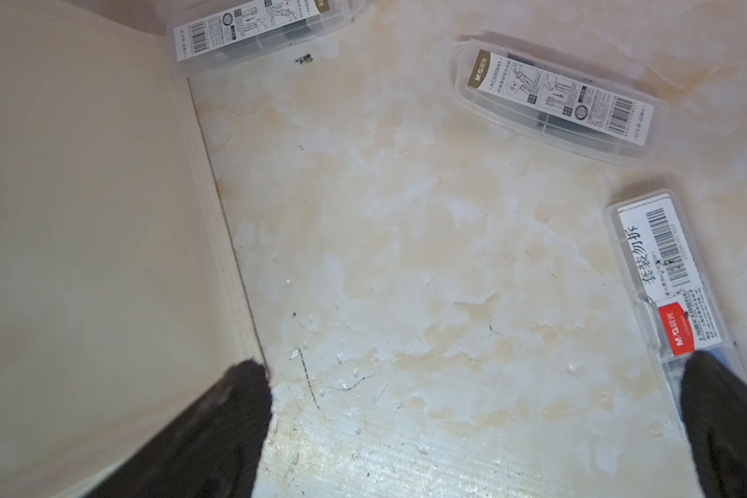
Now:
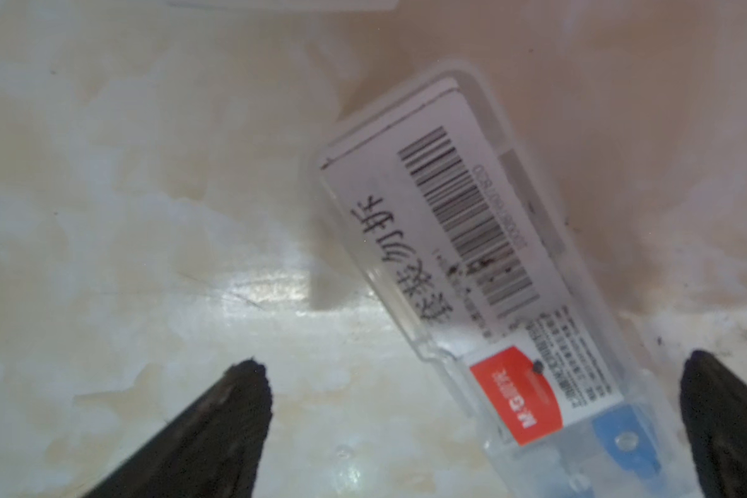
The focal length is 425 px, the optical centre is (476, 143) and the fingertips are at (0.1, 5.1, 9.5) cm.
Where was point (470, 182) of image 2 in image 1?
[669, 229]
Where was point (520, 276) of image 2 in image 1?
[683, 271]
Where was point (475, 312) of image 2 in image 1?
[664, 282]
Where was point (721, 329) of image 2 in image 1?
out of view
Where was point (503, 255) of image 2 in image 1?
[678, 260]
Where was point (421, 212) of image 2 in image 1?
[650, 236]
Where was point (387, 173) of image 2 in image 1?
[641, 219]
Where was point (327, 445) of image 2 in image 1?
[563, 363]
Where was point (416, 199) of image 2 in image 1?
[649, 231]
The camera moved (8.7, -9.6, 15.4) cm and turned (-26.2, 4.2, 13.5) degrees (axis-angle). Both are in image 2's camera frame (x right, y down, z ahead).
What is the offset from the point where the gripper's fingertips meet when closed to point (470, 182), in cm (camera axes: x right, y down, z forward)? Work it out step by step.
Match in image 1: (669, 229)
Lens distortion: small
Without the rotation = (669, 229) rotated by (26.2, -4.2, -13.5) degrees = (630, -12)
Shift in y = -12 - 182 = -194 px
Pixels from centre = -12 - 143 = -155 px
Depth = (focal length · move down - pixels from centre · move ahead) / shift = (425 · (-9.6) - (-155) · 15.4) / (-194) = (-4080 - (-2387)) / (-194) = -1693 / (-194) = 8.7 cm
Right of the camera = (x - centre x) · depth / focal length = (470 - 476) · 8.7 / 425 = -0.1 cm
Down from the camera = (y - centre y) · depth / focal length = (182 - 143) · 8.7 / 425 = 0.8 cm
From the fingertips = (right, down, depth) - fingertips = (-0.1, 0.8, 8.7) - (0.1, 5.1, 9.5) = (-0.2, -4.3, -0.8) cm
Between the fingers? no
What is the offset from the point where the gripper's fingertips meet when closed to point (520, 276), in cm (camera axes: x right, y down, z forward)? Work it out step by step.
Match in image 1: (683, 271)
Lens distortion: small
Without the rotation = (683, 271) rotated by (26.2, -4.2, -13.5) degrees = (645, 27)
Shift in y = 27 - 276 = -249 px
Pixels from centre = 27 - 143 = -116 px
Depth = (focal length · move down - pixels from centre · move ahead) / shift = (425 · (-9.6) - (-116) · 15.4) / (-249) = (-4080 - (-1786.4)) / (-249) = -2293.6 / (-249) = 9.2 cm
Right of the camera ≈ 1.0 cm
Down from the camera ≈ 2.7 cm
From the fingertips = (right, down, depth) - fingertips = (1.0, 2.7, 9.2) - (0.1, 5.1, 9.5) = (0.9, -2.4, -0.3) cm
Between the fingers? no
